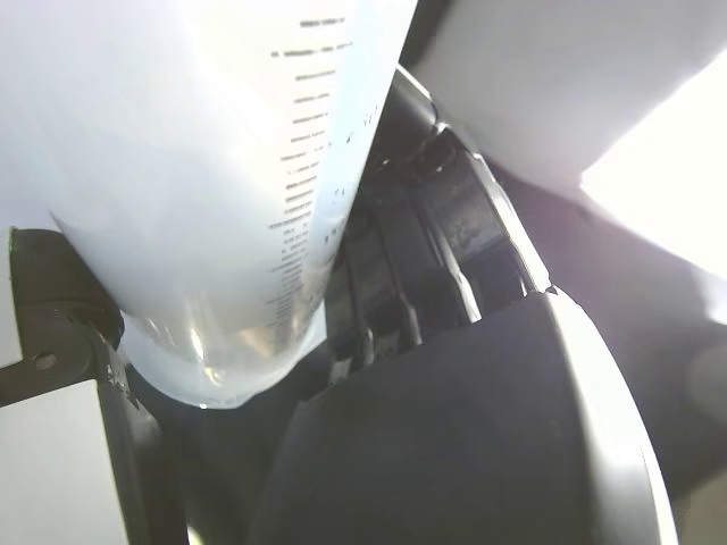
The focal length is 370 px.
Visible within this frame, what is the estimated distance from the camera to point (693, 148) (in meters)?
0.432

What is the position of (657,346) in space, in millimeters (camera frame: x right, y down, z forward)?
(475, 101, 659)

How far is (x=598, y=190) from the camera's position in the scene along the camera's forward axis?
516mm

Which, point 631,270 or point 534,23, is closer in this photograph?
point 534,23

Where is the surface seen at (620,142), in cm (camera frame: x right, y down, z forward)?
(28.6, -18.2, 45.9)

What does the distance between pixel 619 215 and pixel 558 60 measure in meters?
0.231

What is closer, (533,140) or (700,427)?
(533,140)

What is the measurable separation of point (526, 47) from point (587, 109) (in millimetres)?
104

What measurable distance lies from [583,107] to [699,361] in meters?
0.497

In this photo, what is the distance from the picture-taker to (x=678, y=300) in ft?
1.918

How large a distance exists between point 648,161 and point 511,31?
0.231m

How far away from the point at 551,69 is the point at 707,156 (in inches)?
8.30

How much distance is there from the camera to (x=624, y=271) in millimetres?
590

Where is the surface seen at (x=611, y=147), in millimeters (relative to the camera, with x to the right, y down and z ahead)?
(279, -179, 467)

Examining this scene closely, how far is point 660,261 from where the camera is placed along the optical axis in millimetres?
555

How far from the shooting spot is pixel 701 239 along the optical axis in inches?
20.12

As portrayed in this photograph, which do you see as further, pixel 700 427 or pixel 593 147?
pixel 700 427

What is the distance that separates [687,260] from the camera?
0.539m

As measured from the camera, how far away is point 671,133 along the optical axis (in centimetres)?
42.9

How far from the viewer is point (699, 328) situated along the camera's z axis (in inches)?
23.67

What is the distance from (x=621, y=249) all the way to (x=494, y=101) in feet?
0.963
